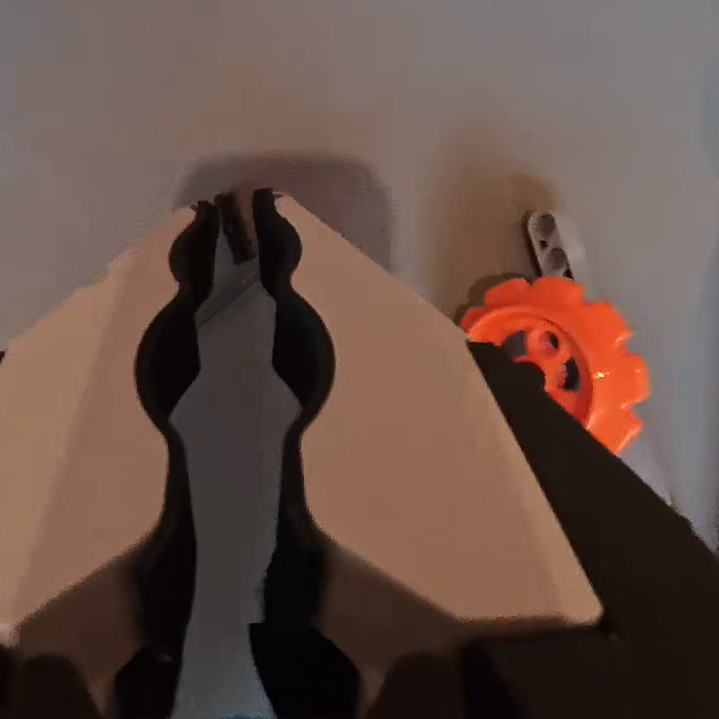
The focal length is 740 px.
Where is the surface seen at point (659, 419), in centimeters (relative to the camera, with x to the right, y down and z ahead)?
(6.8, 1.2, 18.8)

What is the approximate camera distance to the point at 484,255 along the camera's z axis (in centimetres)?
17.9

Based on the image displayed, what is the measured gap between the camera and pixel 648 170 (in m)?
0.193

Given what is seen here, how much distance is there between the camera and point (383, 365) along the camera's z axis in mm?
95

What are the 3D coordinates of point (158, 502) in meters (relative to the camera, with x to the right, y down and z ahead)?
(-0.021, 0.014, 0.075)

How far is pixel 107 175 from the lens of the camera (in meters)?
0.154

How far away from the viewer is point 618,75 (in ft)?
0.633

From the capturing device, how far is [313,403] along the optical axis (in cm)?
10.2

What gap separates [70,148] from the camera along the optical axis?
0.152 meters

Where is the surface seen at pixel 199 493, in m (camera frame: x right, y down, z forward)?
(-0.035, 0.027, 0.156)

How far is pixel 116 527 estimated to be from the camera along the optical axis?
72mm

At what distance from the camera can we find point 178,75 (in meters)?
0.160
